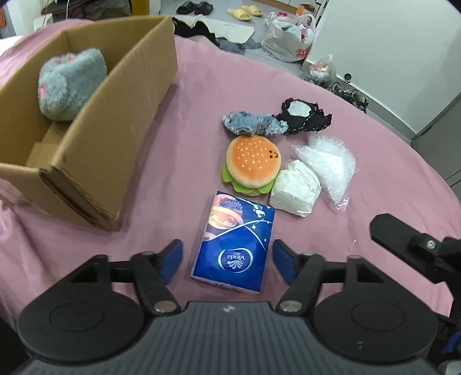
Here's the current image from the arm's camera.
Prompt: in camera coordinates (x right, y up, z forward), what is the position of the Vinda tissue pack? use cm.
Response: (0.5, -3.4, 14.7)

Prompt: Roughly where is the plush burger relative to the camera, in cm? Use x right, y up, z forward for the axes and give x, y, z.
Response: (1.9, 2.2, 16.8)

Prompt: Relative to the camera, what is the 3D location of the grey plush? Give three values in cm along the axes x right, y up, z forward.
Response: (-14.7, 10.1, 13.8)

